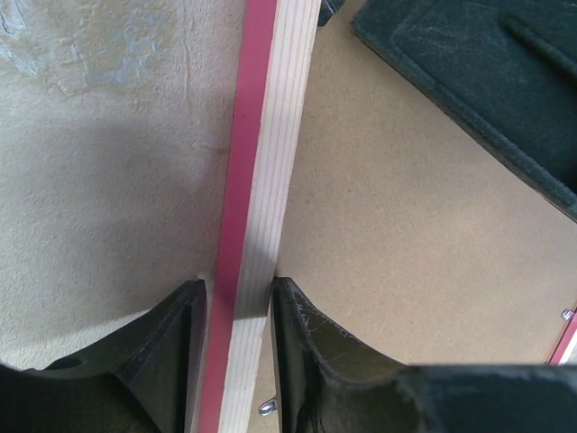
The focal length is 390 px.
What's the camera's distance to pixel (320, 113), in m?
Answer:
0.148 m
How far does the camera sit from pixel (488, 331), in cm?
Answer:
28.3 cm
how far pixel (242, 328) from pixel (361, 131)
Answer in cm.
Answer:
9.2 cm
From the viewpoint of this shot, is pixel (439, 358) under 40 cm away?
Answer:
Yes
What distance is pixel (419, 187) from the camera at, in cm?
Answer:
19.1 cm
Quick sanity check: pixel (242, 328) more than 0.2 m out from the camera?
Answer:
No
